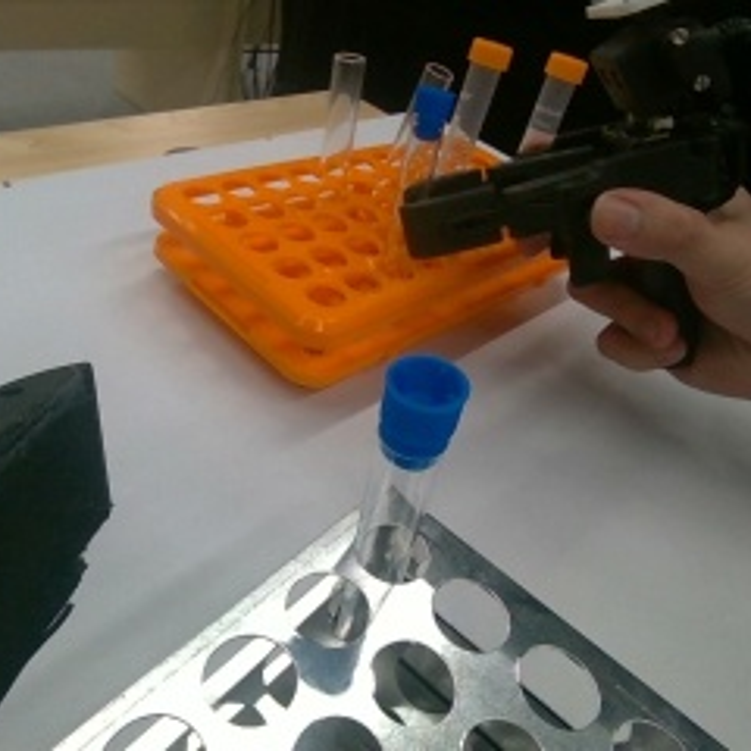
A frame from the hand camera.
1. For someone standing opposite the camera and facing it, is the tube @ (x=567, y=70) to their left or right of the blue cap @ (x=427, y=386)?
Left
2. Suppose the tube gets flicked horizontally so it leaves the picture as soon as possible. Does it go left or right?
Right
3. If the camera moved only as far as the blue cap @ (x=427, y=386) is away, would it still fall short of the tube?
Yes
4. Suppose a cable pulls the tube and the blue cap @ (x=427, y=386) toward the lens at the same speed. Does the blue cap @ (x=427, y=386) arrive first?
Yes
